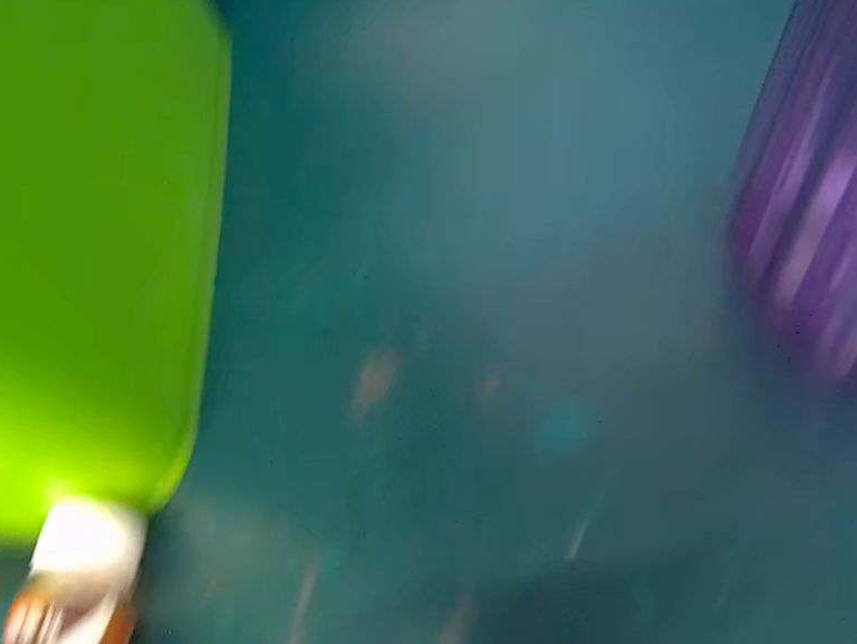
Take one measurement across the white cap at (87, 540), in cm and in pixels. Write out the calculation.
Physical size: about 3.2 cm
Edges: (41, 531), (142, 551)
Size in pixels = sqrt((142 - 41)^2 + (551 - 531)^2) = 103 px
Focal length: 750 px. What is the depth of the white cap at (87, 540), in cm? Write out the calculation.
Depth = focal length * physical size / size in pixels = 750 * 3.2 / 103 = 23.3 cm
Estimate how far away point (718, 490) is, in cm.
21.5
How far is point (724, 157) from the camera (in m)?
0.253
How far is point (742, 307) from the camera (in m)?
0.232
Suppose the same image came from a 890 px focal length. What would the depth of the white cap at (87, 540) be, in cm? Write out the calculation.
Depth = focal length * physical size / size in pixels = 890 * 3.2 / 103 = 27.7 cm
